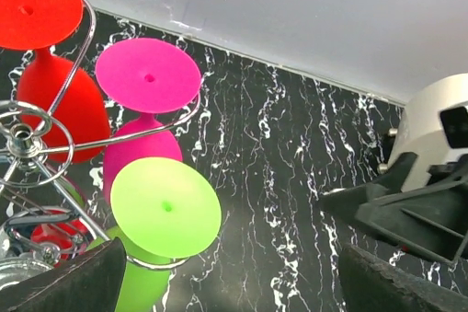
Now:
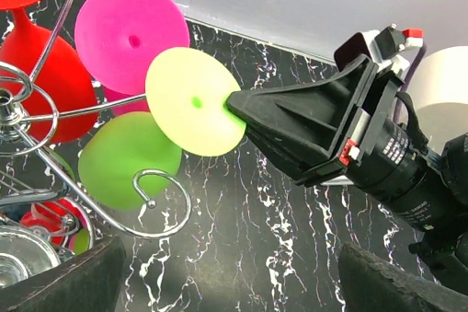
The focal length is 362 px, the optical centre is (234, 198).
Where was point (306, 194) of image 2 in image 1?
[312, 216]
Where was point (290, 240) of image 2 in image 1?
[295, 261]
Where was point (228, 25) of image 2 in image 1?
[239, 47]
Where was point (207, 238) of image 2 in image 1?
[213, 258]
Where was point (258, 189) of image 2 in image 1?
[265, 209]
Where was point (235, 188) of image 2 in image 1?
[242, 208]
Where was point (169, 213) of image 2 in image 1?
hidden
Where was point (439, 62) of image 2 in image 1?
[447, 88]
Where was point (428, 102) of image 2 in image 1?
[435, 128]
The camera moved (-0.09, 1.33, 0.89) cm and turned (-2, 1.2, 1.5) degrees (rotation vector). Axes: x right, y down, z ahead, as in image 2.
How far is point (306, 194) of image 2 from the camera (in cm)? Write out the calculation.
In image 1: (312, 216)
Lens distortion: small
Without the rotation = (312, 216) rotated by (2, -1.2, -1.5) degrees = (304, 201)
Disparity in y = 201 - 194 = 7 px, too small to triangulate
Depth ~ 70.6 cm
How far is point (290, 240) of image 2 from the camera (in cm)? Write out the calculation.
In image 1: (295, 261)
Lens distortion: small
Without the rotation = (295, 261) rotated by (2, -1.2, -1.5) degrees = (288, 246)
Disparity in y = 246 - 240 = 6 px, too small to triangulate
Depth ~ 65.4 cm
